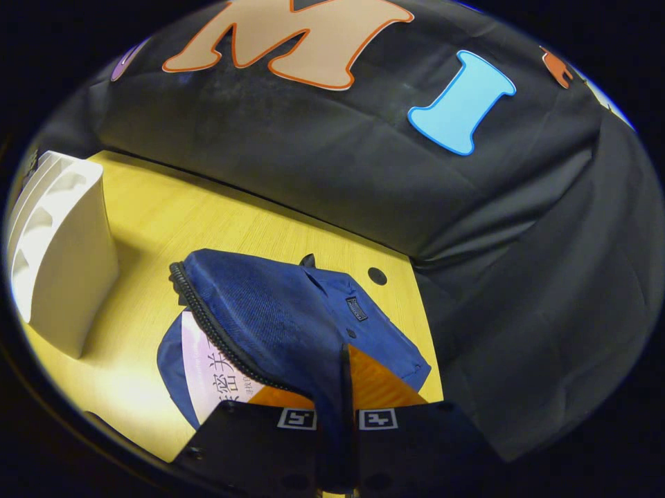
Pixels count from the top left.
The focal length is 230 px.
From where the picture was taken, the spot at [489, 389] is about 414 millimeters away.
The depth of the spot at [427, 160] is 380 millimeters.
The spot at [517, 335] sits 420 millimeters from the camera.
